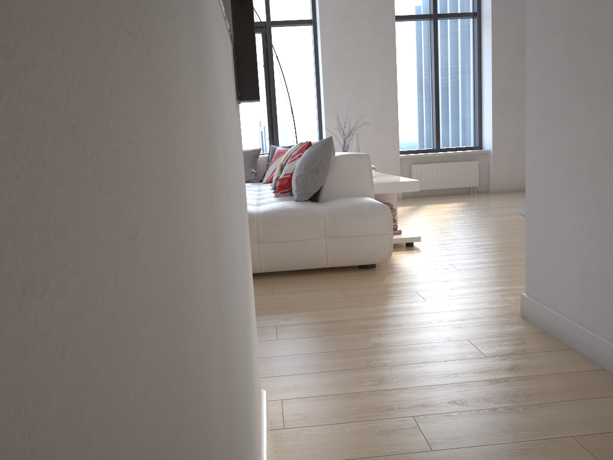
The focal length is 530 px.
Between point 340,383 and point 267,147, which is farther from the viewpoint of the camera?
point 267,147

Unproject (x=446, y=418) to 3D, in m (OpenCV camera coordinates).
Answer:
(0.40, 0.54, 1.52)

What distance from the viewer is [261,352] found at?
210cm

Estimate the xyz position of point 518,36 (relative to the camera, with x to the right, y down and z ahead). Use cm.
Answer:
(285, -259, 712)

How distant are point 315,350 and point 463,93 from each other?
6.45 metres

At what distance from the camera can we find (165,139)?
0.30 metres

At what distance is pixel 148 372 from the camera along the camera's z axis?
8.7 inches

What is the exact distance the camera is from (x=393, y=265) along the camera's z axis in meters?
3.45

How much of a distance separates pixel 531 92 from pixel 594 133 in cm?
46

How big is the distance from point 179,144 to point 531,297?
7.23 feet

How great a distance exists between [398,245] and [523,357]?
2.21 meters

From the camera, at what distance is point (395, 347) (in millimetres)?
2070

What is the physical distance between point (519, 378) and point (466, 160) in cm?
612

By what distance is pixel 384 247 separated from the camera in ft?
10.8

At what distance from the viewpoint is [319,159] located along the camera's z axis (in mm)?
3489

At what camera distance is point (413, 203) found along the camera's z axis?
6.79 meters

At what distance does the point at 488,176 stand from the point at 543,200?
567cm

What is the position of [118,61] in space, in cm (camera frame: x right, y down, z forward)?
(-7, -7, 21)

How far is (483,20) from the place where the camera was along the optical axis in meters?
7.31

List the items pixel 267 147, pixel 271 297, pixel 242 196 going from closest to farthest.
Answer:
pixel 242 196, pixel 271 297, pixel 267 147

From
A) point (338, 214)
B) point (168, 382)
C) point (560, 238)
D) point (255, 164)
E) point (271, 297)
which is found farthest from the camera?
point (255, 164)

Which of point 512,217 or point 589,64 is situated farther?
point 512,217

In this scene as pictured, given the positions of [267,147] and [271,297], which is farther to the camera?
[267,147]
